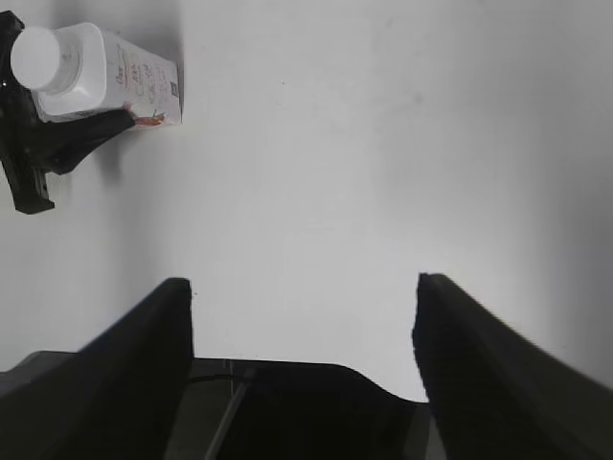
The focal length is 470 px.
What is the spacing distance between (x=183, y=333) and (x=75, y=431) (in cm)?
4.9

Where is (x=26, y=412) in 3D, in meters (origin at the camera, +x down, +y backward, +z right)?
(0.028, -0.066, -0.040)

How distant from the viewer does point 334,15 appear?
35.3 centimetres

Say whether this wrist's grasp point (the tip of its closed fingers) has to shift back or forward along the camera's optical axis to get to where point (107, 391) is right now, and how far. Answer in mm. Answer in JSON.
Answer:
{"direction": "back", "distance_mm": 47}

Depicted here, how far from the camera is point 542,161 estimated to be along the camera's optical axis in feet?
1.005

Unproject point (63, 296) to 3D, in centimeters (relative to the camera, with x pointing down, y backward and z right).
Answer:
(7.9, -44.7, -23.1)

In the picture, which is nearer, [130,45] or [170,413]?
[170,413]

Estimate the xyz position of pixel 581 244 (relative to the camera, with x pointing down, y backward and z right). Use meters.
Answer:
(0.021, -0.299, 0.172)

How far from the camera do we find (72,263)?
1.452 ft

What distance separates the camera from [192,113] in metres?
0.397

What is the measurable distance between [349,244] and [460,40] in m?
0.162

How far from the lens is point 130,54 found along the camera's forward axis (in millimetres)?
333

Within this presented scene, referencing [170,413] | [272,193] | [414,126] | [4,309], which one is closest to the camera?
[170,413]

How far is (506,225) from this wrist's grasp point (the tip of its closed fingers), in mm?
235

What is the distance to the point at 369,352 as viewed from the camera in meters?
0.349

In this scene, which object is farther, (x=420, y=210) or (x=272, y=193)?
(x=272, y=193)

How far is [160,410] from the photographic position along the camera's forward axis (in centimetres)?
9.9

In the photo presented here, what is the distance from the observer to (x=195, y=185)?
1.303 ft

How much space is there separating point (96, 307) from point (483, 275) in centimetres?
33.6

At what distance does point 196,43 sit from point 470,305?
0.360 meters

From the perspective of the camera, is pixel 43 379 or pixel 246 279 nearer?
pixel 43 379

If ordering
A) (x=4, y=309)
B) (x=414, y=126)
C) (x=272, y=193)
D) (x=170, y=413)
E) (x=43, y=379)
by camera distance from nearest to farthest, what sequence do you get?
(x=43, y=379) < (x=170, y=413) < (x=414, y=126) < (x=272, y=193) < (x=4, y=309)

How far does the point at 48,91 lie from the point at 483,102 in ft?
0.933

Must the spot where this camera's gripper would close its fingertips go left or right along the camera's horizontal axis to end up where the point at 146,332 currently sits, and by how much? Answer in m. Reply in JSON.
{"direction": "left", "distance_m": 0.030}

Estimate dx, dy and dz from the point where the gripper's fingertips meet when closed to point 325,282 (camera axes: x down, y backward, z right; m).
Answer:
(0.028, -0.238, 0.014)

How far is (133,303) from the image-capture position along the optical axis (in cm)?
42.1
